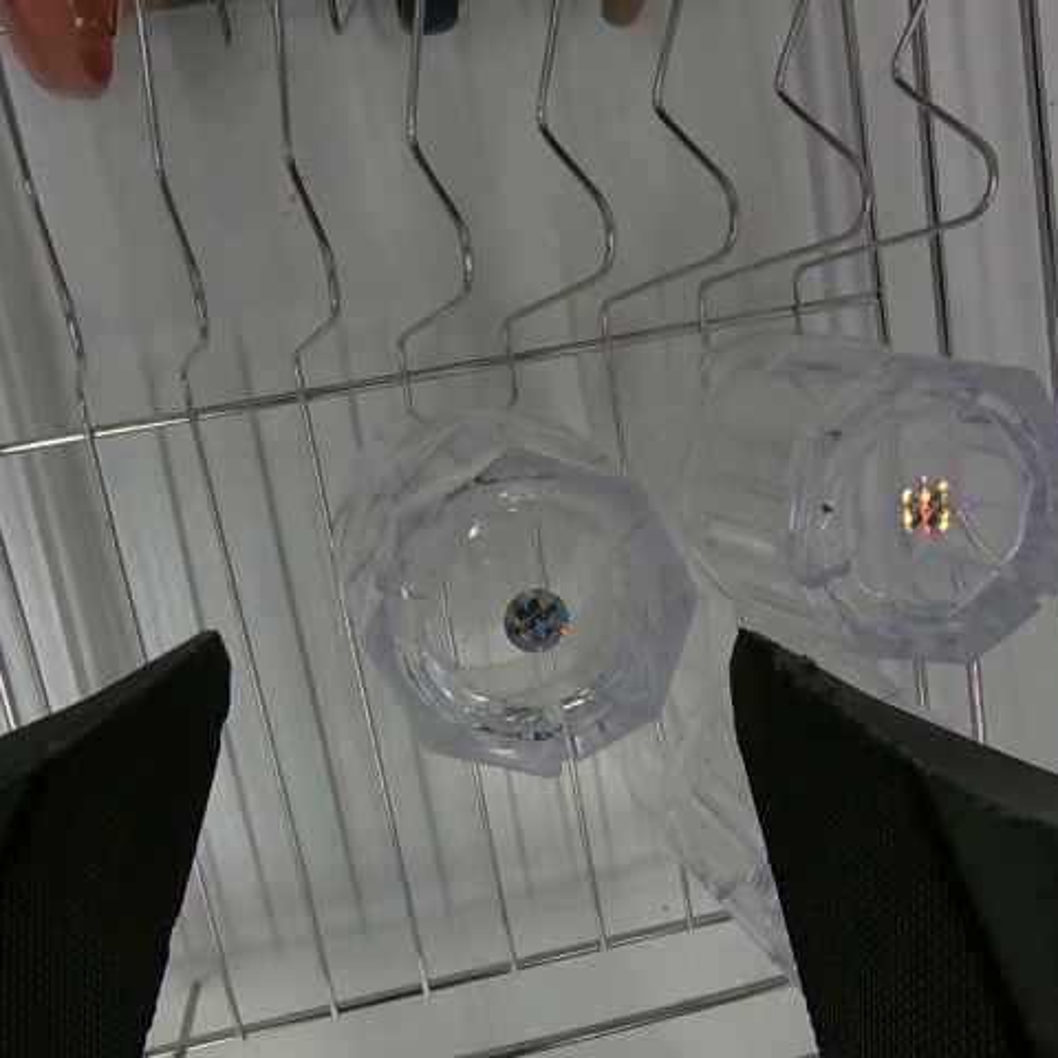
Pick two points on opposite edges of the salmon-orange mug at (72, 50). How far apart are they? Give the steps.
True size ≈ 2.1 cm
Opposite edges: (14, 50), (113, 50)
Apparent size = 113 - 14 = 99 px
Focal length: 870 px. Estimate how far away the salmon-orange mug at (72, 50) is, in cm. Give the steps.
Distance from the camera = focal length * true size / apparent size = 870 * 2.1 / 99 = 18.5 cm
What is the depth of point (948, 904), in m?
0.078
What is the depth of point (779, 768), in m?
0.123
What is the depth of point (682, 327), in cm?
27.9
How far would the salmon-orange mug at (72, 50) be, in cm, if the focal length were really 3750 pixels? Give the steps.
Distance from the camera = focal length * true size / apparent size = 3750 * 2.1 / 99 = 79.5 cm
